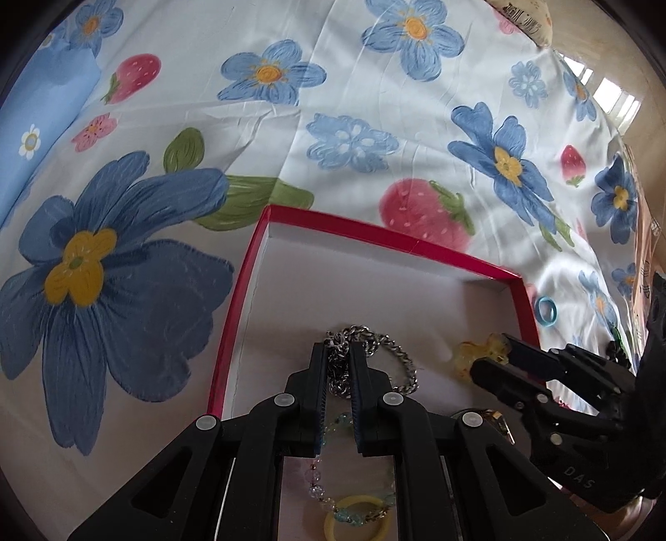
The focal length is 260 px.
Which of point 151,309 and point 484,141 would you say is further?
point 484,141

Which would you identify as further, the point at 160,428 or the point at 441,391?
the point at 441,391

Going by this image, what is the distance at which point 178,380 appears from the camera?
4.29 inches

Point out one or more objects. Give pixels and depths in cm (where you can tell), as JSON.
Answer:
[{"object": "red box", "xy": [375, 231], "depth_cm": 15.8}, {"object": "yellow ring", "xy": [358, 520]}, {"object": "silver chain", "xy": [339, 362]}]

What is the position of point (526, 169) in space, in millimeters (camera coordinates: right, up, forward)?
(380, 233, 374)

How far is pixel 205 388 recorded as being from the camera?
0.361 ft

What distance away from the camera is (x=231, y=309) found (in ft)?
0.350

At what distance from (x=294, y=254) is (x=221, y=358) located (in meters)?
0.082

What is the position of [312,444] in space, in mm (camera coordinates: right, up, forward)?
(-7, -46, 64)

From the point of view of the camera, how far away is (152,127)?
0.207 m

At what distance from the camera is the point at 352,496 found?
98 millimetres

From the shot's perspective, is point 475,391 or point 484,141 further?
point 484,141

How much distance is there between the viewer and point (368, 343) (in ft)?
0.471

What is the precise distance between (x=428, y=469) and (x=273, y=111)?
0.336 m

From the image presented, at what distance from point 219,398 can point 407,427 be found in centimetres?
7.5

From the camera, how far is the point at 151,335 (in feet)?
0.384

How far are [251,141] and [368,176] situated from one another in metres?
0.131

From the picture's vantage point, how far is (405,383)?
0.457ft
